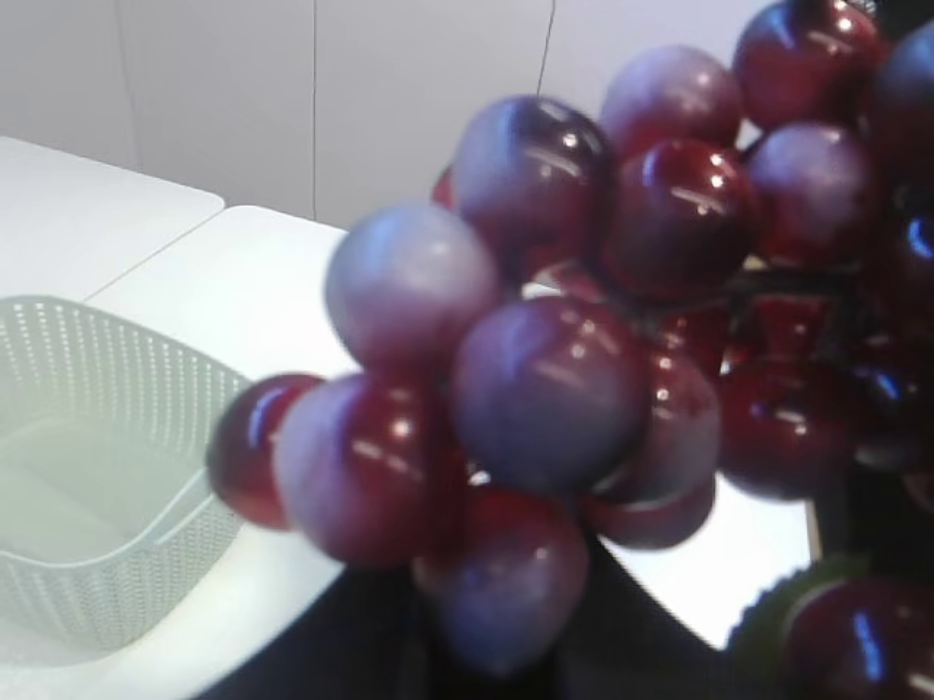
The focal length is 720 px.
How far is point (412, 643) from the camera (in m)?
0.070
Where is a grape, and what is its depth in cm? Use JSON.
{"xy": [504, 591], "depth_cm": 7.6}
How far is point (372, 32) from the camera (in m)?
1.184
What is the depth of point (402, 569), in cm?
8.3
